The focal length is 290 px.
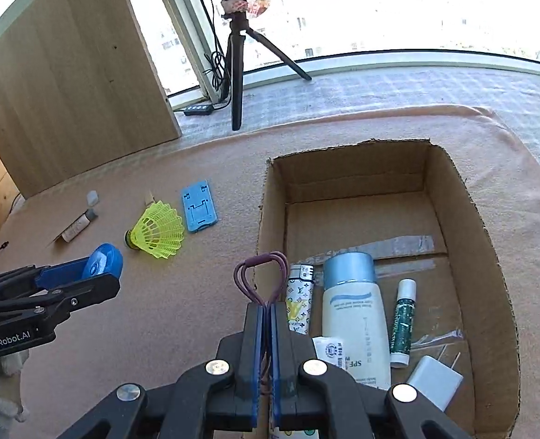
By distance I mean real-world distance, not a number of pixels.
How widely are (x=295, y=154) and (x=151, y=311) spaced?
213mm

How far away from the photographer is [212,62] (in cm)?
46.0

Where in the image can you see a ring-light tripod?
(235, 68)

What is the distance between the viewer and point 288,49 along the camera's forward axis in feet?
1.670

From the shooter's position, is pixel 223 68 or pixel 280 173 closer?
pixel 280 173

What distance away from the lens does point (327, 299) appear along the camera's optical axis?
203 millimetres

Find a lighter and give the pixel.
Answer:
(298, 295)

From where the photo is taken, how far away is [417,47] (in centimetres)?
46.9

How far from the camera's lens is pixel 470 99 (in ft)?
1.210

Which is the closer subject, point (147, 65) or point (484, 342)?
point (484, 342)

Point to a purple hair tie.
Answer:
[262,275]

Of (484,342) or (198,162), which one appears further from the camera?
(198,162)

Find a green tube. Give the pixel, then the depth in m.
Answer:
(403,323), 0.181 m

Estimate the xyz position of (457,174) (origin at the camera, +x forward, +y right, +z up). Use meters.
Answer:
(0.199, 0.156, 0.039)

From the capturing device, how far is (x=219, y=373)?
0.072m

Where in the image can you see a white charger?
[434, 382]

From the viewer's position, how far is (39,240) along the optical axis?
427 mm

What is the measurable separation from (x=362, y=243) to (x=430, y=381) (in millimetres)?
138

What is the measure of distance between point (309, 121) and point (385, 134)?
11.2 centimetres

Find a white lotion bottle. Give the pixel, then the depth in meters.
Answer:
[355, 323], 0.179 meters

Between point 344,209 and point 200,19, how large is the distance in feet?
1.422

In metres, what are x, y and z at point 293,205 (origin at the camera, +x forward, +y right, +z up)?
(0.300, 0.024, 0.014)

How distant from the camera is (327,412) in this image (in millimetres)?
58
